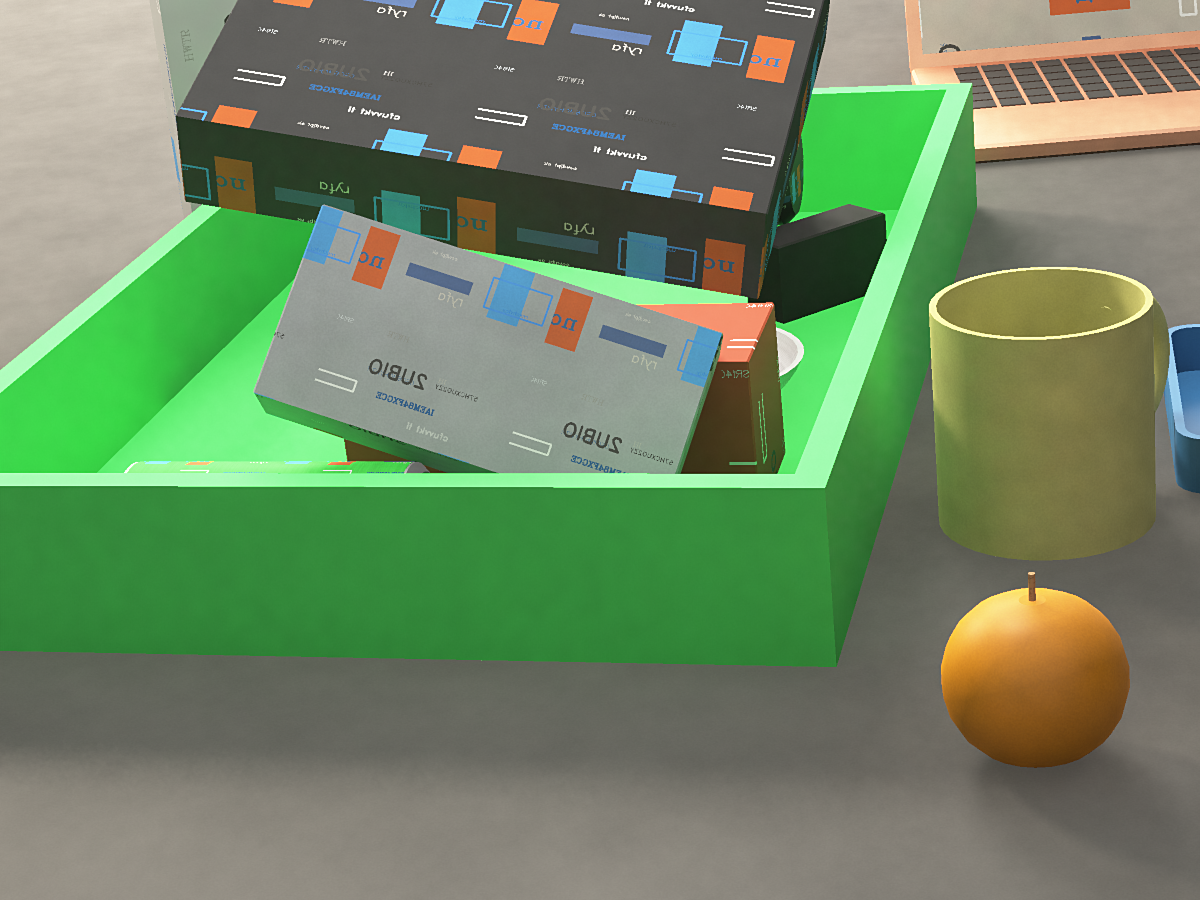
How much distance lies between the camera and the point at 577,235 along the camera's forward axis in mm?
1264

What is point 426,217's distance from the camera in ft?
4.189

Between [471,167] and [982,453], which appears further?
[471,167]

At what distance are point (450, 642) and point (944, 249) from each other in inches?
17.73

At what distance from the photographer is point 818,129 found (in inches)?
60.01

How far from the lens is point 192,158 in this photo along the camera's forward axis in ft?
4.208

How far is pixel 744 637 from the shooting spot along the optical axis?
100.0 centimetres

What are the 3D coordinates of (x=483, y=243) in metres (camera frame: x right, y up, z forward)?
(-0.058, 0.102, 1.281)

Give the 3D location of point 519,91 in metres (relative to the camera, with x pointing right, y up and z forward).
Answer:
(-0.040, 0.178, 1.287)

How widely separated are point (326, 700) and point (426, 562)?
6.6 cm

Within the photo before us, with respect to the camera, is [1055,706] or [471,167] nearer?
[1055,706]

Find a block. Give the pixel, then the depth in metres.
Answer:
(822,261), 1.366 metres

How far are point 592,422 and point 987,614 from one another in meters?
0.226

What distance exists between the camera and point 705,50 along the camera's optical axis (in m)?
1.316

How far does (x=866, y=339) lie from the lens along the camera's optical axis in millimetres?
1116

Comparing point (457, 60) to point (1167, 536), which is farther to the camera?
point (457, 60)

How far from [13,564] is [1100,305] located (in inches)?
18.49

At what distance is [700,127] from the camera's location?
1.272 metres
